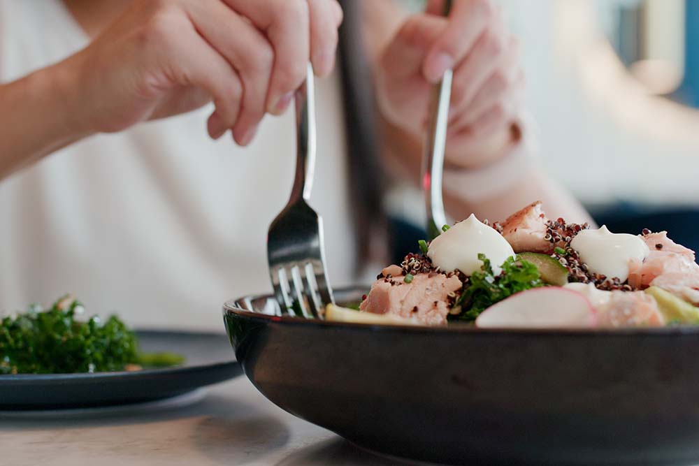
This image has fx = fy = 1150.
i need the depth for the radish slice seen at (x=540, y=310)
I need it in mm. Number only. 429
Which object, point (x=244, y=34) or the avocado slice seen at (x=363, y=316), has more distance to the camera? point (x=244, y=34)
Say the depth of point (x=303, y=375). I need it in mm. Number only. 431
